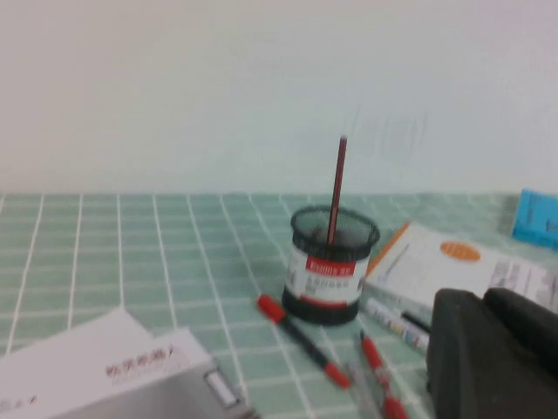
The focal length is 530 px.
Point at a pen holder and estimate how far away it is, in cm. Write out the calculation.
Location: (326, 275)
Edges: (290, 259), (365, 272)
Span in the image = √((365 − 290)² + (272 − 259)²) = 76 px
True span ≈ 7.6 cm
Depth = focal length × true span ÷ span in the image = 530 × 7.6 ÷ 76 = 53.0 cm
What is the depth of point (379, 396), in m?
0.460
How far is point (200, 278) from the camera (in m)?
0.603
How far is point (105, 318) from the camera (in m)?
0.523
